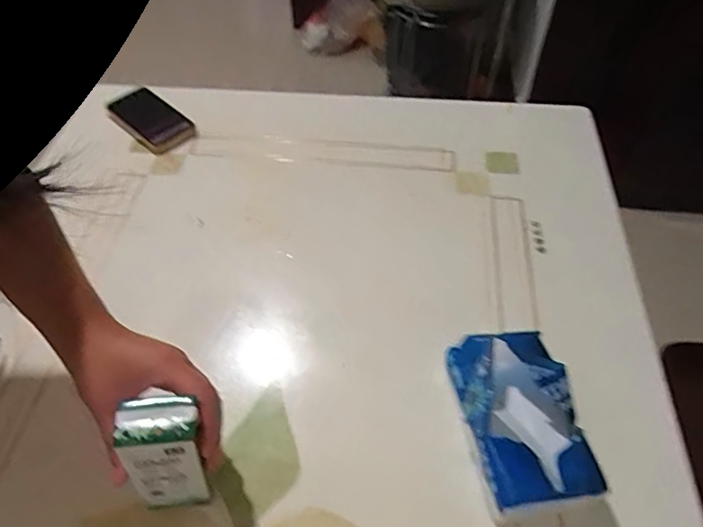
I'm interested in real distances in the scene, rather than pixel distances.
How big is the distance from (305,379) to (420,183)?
1.036 ft

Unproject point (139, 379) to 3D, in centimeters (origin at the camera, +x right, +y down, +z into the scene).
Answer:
(-16.5, 9.1, 42.4)

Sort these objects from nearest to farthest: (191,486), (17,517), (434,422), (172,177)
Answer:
1. (191,486)
2. (17,517)
3. (434,422)
4. (172,177)

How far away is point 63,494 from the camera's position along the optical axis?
507 mm

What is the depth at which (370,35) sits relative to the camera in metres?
2.218

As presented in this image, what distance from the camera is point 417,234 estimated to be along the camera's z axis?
0.725 meters

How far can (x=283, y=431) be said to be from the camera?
52.6 cm

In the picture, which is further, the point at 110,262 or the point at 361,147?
the point at 361,147

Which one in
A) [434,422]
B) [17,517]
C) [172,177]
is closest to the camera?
[17,517]

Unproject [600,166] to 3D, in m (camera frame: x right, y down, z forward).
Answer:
(0.337, -0.131, 0.735)

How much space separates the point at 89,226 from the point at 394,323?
0.390 m

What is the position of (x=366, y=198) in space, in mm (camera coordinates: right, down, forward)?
(22, -92, 764)

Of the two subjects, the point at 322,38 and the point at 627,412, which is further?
the point at 322,38

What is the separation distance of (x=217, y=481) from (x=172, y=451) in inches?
4.85

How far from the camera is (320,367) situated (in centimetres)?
63.1

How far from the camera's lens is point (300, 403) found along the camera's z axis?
607mm

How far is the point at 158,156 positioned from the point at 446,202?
0.417 meters

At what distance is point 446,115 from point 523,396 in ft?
1.648

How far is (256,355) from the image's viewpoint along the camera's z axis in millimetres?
631

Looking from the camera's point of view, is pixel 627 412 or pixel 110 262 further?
pixel 110 262

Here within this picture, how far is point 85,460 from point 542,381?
0.436 m

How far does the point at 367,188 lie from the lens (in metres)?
0.776

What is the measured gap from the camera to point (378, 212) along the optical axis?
75.0 cm
